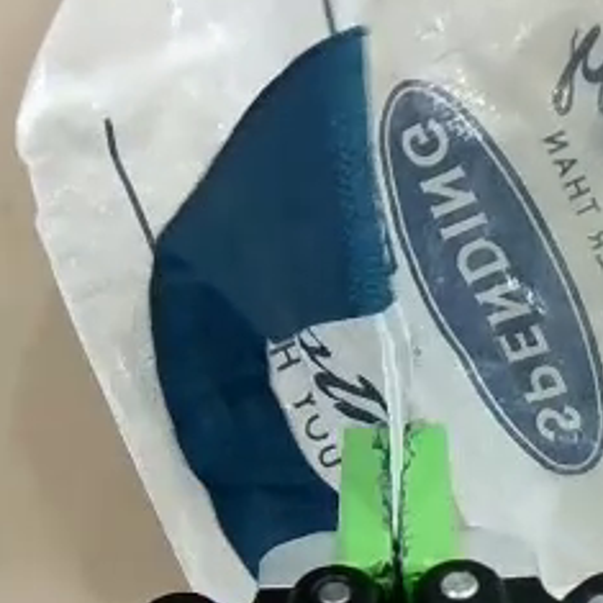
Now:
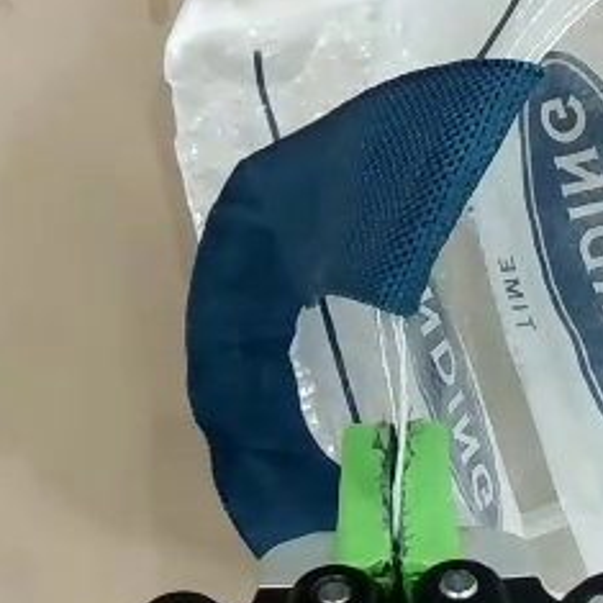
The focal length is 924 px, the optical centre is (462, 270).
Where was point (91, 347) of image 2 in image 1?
[104, 506]
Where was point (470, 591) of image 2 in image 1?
on the gripper
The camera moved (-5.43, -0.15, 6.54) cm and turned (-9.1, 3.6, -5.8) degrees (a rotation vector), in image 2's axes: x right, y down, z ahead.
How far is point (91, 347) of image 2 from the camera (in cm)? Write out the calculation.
Match in image 1: (104, 506)
Lens distortion: too large to triangulate
Depth ≈ 30.4 cm
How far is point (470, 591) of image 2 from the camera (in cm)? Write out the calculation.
Match in image 1: it moves with the camera, so can't triangulate
Depth ≈ 10.9 cm
